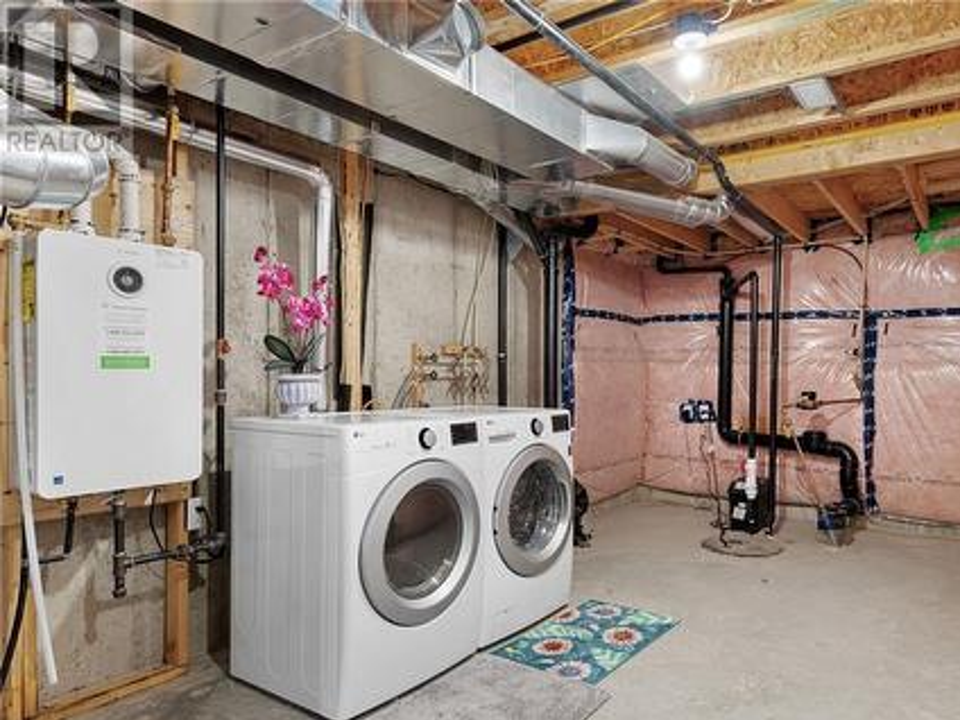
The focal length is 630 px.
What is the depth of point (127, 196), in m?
2.105
